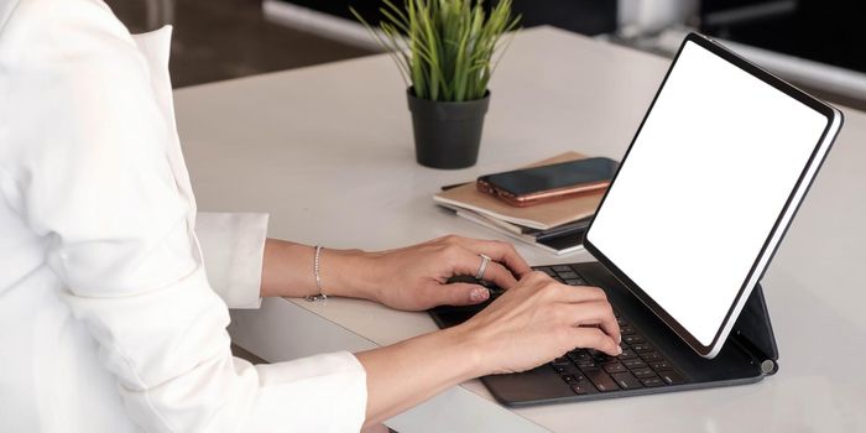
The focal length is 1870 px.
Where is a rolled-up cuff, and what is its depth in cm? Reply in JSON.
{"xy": [234, 255], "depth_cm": 168.4}
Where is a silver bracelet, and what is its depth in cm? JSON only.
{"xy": [318, 276], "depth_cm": 166.0}
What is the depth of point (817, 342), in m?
1.587
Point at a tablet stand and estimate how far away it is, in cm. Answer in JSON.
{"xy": [757, 332], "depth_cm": 152.1}
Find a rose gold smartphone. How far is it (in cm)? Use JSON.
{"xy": [549, 181], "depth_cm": 186.5}
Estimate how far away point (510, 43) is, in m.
2.530
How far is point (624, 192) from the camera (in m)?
1.676
